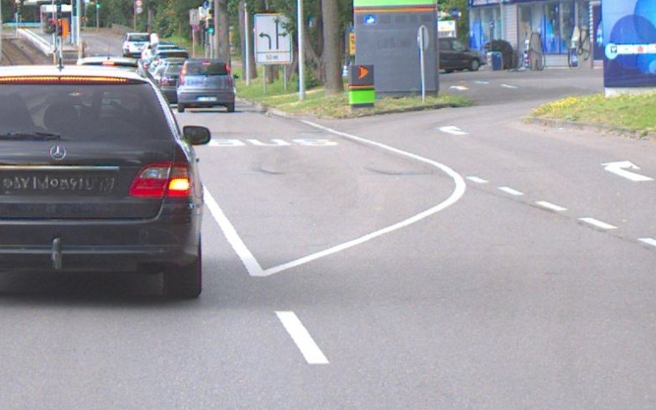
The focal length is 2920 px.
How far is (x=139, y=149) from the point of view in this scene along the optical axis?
16891 millimetres

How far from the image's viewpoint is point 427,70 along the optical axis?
72.1 meters

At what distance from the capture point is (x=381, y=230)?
25563 millimetres

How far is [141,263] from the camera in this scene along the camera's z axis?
16824mm

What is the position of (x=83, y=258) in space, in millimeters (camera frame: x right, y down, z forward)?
(-1401, 302, 16689)

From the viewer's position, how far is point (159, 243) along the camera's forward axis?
16.9 meters

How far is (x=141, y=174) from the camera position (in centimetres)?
1687

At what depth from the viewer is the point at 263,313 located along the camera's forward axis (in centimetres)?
1754

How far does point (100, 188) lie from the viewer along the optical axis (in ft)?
55.4

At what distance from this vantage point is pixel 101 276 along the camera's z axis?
56.2 feet
